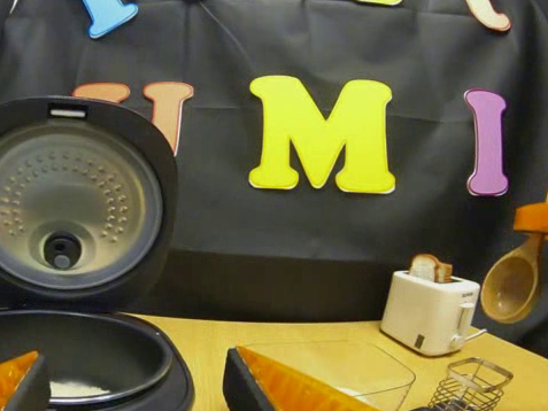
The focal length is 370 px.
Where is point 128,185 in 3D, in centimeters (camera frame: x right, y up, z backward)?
(-12.8, 2.0, -30.1)

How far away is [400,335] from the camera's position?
2.227 ft

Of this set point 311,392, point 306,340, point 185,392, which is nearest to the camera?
point 311,392

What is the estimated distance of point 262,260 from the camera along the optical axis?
2.526 feet

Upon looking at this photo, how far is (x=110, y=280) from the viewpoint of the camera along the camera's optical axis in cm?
33.1

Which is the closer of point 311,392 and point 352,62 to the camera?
point 311,392

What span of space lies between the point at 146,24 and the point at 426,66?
71.8cm

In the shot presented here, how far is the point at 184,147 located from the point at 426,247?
1.995ft

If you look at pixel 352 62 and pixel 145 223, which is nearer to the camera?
pixel 145 223

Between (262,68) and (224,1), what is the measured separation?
0.806ft

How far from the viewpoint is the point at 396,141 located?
2.553 ft

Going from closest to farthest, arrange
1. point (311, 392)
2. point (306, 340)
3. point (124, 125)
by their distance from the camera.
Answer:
point (311, 392) → point (124, 125) → point (306, 340)

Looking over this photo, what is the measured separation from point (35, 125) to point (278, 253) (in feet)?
1.983

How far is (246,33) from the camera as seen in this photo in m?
0.793

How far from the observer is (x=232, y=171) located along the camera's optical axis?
0.781m

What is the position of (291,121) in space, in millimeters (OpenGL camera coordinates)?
(45, 205, -781)

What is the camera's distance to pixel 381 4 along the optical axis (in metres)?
0.789

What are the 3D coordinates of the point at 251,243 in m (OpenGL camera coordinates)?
(-0.047, -0.092, -0.772)

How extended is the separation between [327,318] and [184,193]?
0.466 metres

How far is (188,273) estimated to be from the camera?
76.0 cm

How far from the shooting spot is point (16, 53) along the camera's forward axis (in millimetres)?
740

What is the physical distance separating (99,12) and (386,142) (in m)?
0.841

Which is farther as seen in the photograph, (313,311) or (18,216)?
(313,311)
